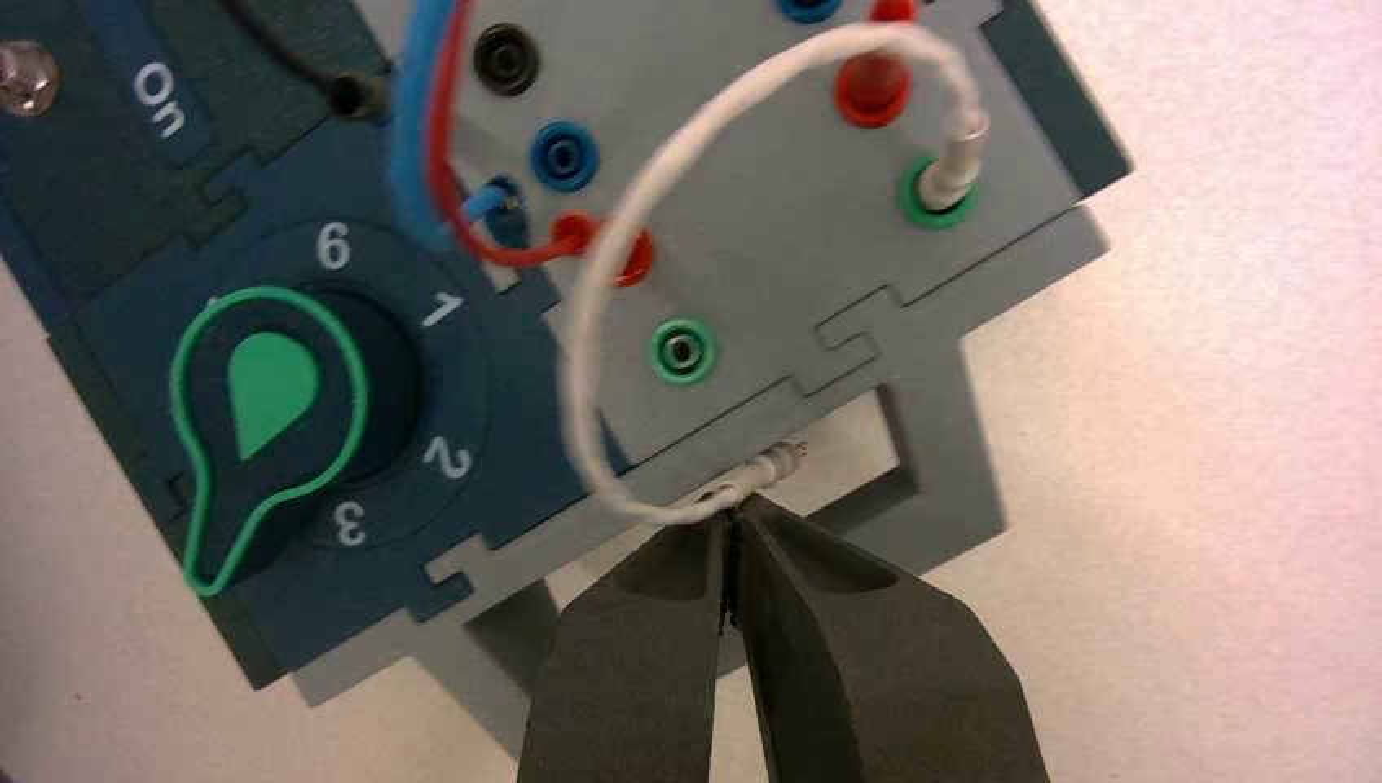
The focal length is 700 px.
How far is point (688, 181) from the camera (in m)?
0.140
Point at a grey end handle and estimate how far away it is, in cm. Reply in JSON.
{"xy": [954, 473], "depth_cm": 13.7}
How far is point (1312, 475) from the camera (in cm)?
19.8
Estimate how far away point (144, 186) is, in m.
0.159
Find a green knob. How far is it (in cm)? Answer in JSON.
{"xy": [268, 424], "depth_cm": 13.6}
